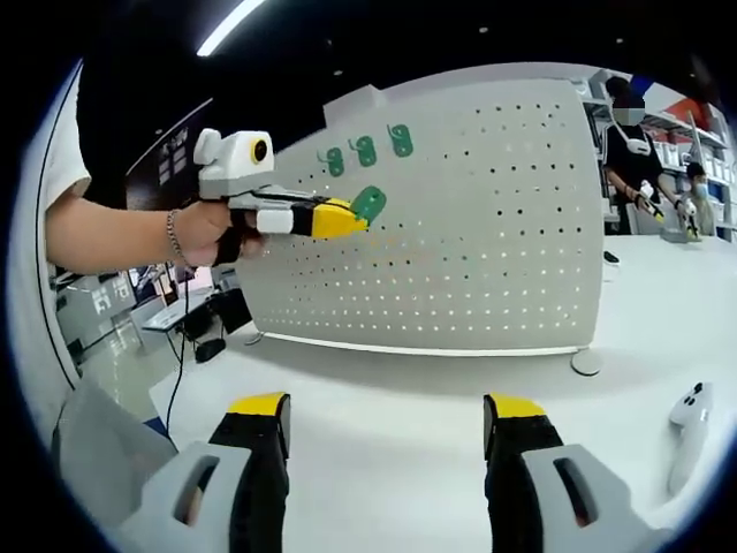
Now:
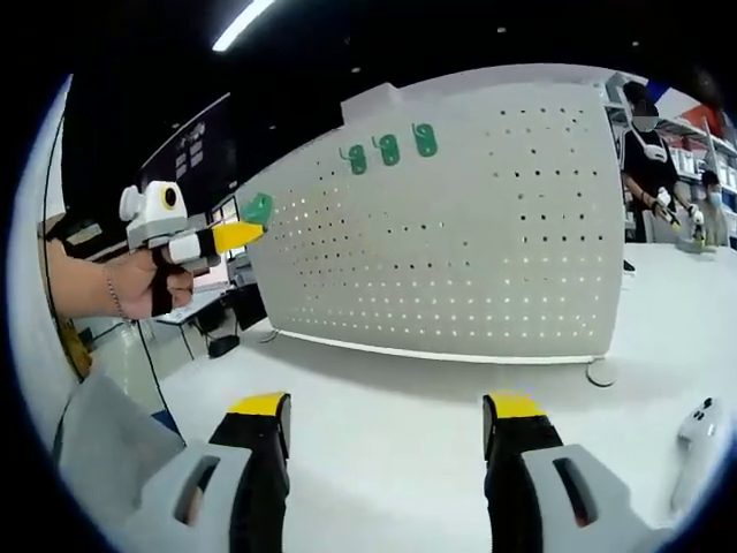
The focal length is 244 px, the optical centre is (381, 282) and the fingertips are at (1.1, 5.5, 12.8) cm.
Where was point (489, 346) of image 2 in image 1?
[471, 339]
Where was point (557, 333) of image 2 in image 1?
[540, 325]
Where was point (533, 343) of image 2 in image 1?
[515, 336]
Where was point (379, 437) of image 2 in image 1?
[367, 433]
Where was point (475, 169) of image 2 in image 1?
[450, 167]
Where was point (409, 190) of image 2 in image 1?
[386, 190]
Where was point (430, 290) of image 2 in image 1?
[409, 287]
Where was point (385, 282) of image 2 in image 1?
[365, 281]
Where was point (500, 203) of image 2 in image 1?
[477, 199]
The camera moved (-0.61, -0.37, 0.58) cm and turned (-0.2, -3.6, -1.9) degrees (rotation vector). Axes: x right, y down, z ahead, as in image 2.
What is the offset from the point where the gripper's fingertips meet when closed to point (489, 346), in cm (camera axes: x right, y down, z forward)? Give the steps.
Same point in image 1: (471, 339)
Lens distortion: small
Corrected for the turn = (471, 339) rotated by (0.2, 3.6, 1.9) degrees = (487, 343)
Shift in y = 343 - 346 = -3 px, too small to triangulate
Depth ~ 32.2 cm
Right of the camera ~ 15.8 cm
Down from the camera ~ 9.2 cm
Offset = (right, down, depth) - fingertips = (15.8, 9.2, 32.2) - (1.1, 5.5, 12.8) = (14.7, 3.7, 19.4) cm
Between the fingers? no
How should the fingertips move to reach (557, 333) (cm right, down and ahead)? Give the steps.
Same point in image 1: (540, 325)
Lens distortion: too large to triangulate
Depth ~ 26.4 cm
Right of the camera ~ 24.1 cm
Down from the camera ~ 6.9 cm
Offset = (right, down, depth) - fingertips = (24.1, 6.9, 26.4) - (1.1, 5.5, 12.8) = (23.0, 1.4, 13.6) cm
Between the fingers? no
